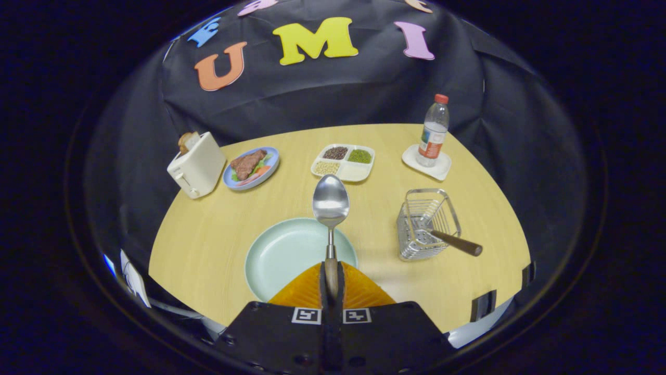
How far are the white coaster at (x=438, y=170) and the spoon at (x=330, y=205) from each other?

38.8 centimetres.

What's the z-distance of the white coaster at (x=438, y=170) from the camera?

40.6 centimetres.

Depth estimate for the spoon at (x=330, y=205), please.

16.5 centimetres.

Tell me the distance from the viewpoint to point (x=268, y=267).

26.0 centimetres.

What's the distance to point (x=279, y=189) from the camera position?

42.4 centimetres.

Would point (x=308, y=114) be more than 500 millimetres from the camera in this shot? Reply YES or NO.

YES.

